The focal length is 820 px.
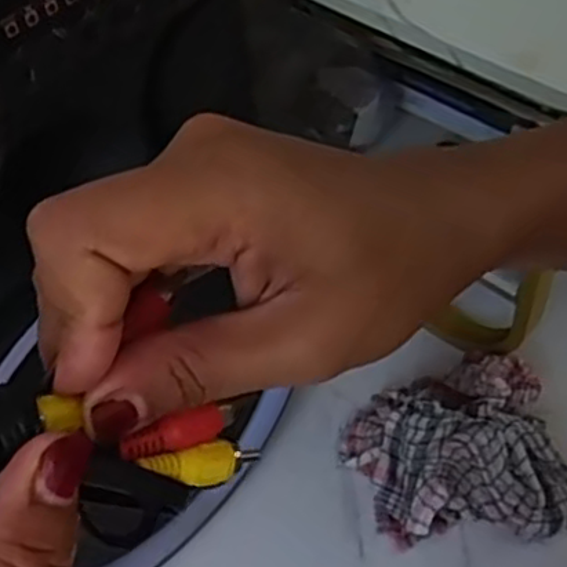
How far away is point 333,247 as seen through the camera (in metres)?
0.194

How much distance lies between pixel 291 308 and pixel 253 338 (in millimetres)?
12

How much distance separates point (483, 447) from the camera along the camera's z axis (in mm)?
696

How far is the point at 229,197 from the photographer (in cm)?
17.7

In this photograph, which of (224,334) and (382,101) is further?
(382,101)

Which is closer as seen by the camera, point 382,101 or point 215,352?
point 215,352

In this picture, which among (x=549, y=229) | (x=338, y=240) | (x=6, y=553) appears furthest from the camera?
(x=549, y=229)

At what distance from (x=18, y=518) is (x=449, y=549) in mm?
584

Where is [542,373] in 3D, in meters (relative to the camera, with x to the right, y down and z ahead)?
(0.239, 0.081, 0.772)

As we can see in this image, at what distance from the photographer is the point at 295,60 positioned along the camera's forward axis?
0.775m

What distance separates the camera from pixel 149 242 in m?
0.173

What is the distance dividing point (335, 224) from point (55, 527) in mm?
90

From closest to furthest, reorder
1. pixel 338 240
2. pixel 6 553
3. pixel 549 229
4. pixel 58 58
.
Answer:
pixel 6 553 < pixel 338 240 < pixel 549 229 < pixel 58 58

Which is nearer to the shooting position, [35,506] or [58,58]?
[35,506]

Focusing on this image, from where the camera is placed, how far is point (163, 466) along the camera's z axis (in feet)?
0.679

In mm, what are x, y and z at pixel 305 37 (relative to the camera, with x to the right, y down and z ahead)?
(20, -227, 744)

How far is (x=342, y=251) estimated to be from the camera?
0.196 metres

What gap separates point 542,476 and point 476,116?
325 mm

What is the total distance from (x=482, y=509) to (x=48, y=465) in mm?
588

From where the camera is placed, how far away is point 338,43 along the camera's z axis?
748 mm

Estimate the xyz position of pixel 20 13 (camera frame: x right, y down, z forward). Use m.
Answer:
(-0.120, -0.123, 0.364)

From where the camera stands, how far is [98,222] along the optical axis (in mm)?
169
